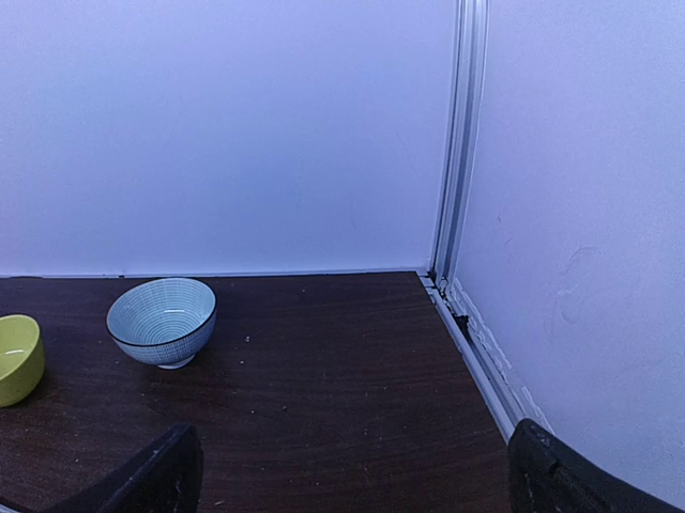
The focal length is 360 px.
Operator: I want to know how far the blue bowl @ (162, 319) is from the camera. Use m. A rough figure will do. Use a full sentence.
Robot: From the viewpoint of this photo, the blue bowl @ (162, 319) is 0.34m away.
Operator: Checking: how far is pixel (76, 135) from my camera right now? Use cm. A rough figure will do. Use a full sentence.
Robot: In this image, the depth of pixel (76, 135) is roughly 38cm.
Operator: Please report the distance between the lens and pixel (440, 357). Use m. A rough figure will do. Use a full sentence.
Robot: The z-distance from the camera to pixel (440, 357) is 0.35m.
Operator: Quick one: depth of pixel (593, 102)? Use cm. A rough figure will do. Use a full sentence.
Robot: In camera coordinates, pixel (593, 102) has a depth of 23cm.
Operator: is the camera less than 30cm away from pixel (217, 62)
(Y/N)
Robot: N
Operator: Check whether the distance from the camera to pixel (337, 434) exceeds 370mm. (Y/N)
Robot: N
